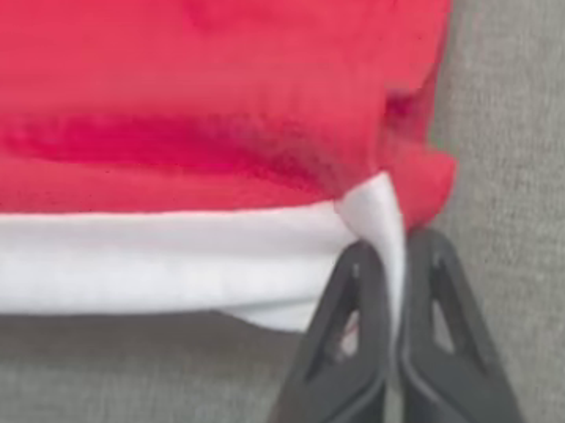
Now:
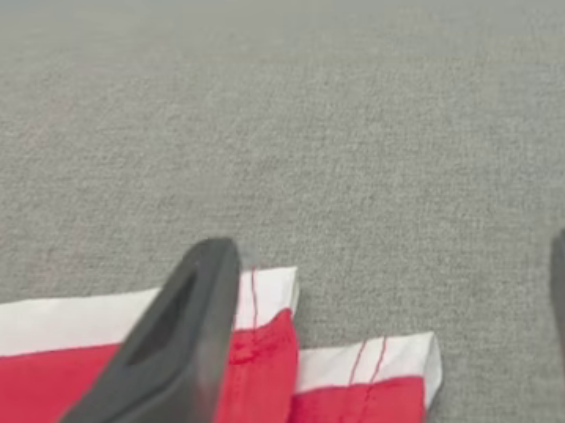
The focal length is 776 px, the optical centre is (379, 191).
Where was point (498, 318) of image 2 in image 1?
out of view
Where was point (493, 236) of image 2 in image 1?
out of view
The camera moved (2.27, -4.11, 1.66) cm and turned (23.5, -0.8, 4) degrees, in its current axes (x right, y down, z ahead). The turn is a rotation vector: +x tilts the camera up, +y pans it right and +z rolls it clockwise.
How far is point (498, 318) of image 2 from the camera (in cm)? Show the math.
Match in image 1: out of view, so can't triangulate
Estimated depth ≈ 19.9 cm
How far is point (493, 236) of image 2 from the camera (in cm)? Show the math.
Match in image 1: out of view, so can't triangulate
Estimated depth ≈ 22.2 cm
